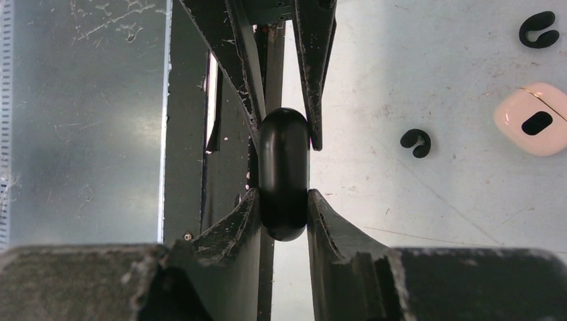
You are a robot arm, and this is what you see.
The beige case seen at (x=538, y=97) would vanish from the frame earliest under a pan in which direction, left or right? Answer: left
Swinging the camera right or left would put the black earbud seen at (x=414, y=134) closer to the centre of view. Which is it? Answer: right
